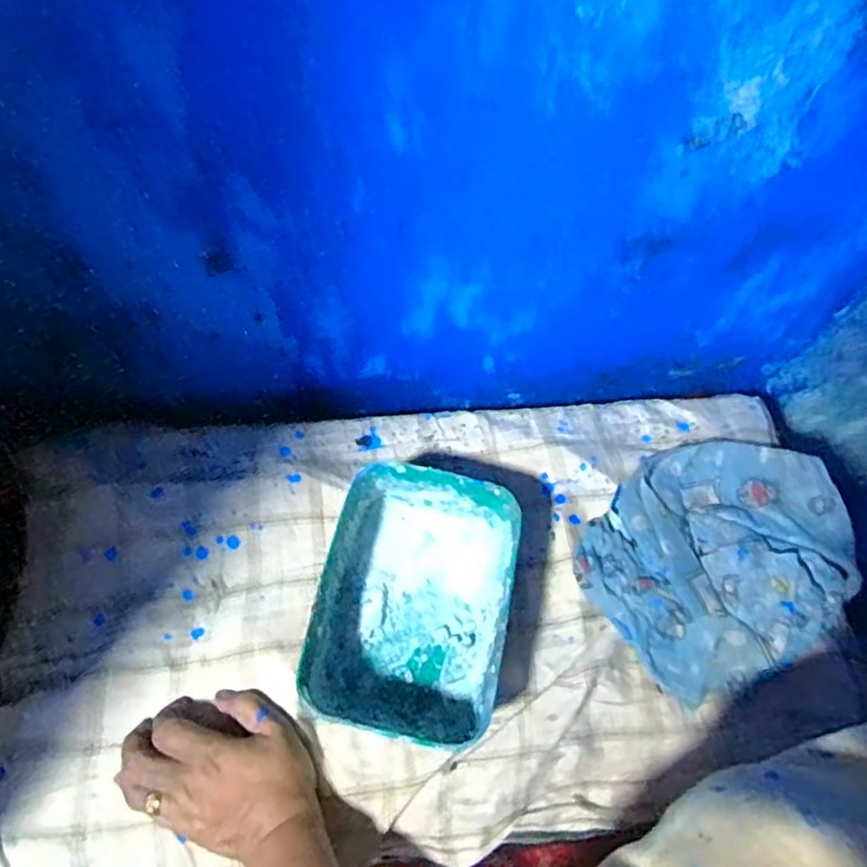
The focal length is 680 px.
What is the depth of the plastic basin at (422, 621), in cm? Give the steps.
Edge pixels: (450, 471), (383, 734)
Actual size ≈ 21.3 cm
Apparent size = √((450 − 383)² + (734 − 471)²) = 271 px
Distance from the camera = focal length × actual size / apparent size = 680 × 21.3 / 271 = 53.4 cm
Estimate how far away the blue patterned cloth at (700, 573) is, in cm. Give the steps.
Edge pixels: (587, 599), (832, 478)
Actual size ≈ 23.6 cm
Apparent size = √((832 − 587)² + (599 − 478)²) = 273 px
Distance from the camera = focal length × actual size / apparent size = 680 × 23.6 / 273 = 58.8 cm
